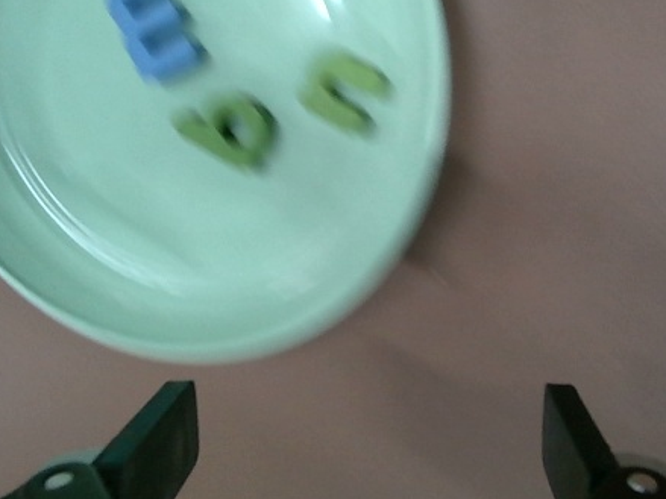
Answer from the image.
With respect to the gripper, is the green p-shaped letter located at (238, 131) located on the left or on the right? left
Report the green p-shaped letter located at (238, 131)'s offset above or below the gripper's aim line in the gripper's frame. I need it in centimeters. up by 8.1 centimeters
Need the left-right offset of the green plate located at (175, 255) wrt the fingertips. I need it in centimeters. left by 7.9 centimeters
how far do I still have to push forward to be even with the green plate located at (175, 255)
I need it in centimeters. 6.5 centimeters
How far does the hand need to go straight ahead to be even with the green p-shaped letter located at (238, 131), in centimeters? 5.5 centimeters
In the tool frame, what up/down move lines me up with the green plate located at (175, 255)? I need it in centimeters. up by 3.3 centimeters
